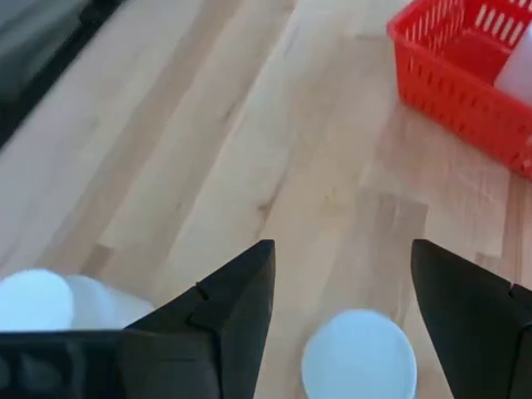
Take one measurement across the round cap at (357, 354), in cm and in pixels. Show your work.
Real size ≈ 4.1 cm
Edges: (304, 354), (413, 354)
Apparent size = 413 - 304 = 109 px
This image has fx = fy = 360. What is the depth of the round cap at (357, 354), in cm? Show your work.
Depth = focal length * real size / apparent size = 360 * 4.1 / 109 = 13.5 cm
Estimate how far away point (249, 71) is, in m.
0.261
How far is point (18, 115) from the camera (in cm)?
24.9
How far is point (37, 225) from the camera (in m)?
0.212
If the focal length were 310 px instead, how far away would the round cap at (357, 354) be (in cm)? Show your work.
Depth = focal length * real size / apparent size = 310 * 4.1 / 109 = 11.7 cm
